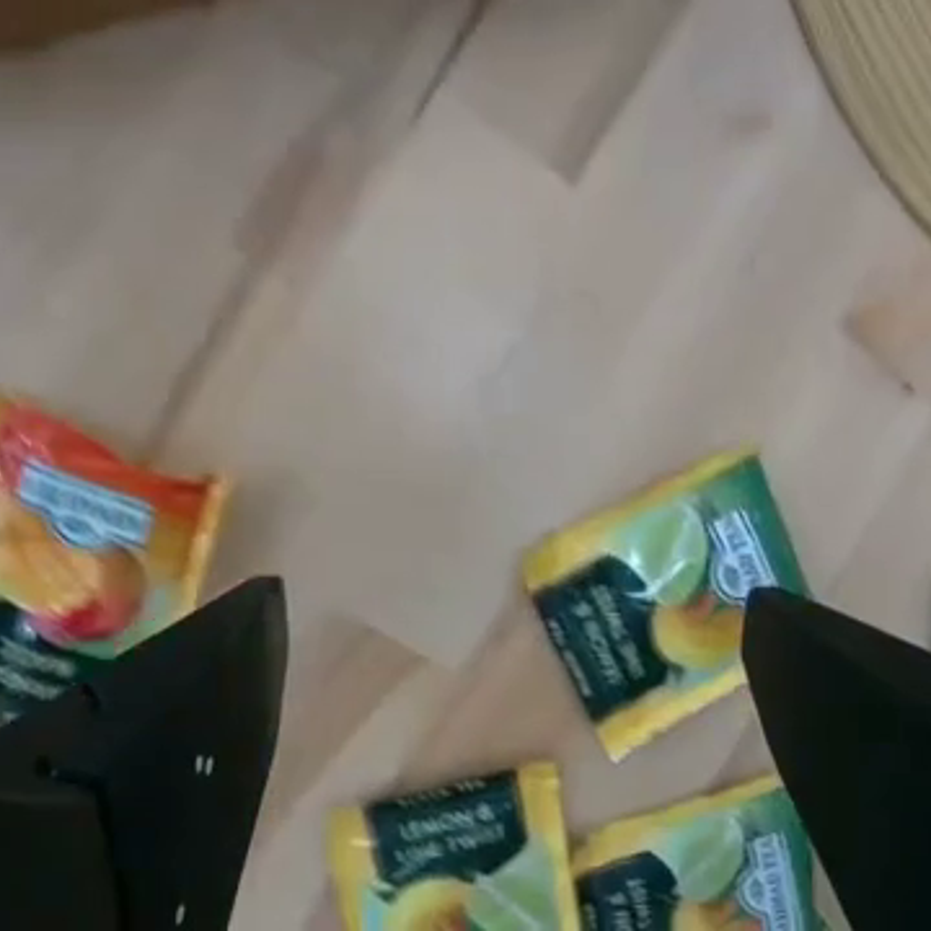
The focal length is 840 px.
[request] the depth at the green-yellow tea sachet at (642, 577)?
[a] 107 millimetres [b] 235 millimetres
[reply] b
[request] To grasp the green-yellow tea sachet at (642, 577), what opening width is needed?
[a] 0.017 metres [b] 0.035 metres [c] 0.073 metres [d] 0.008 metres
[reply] c
